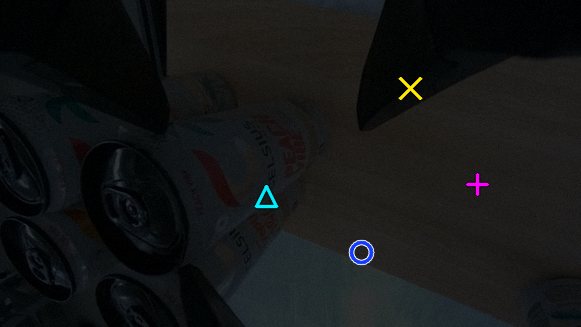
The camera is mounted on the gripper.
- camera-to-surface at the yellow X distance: 3 inches
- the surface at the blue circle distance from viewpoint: 10 inches
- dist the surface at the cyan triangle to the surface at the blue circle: 5 inches
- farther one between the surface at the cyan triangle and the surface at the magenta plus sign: the surface at the magenta plus sign
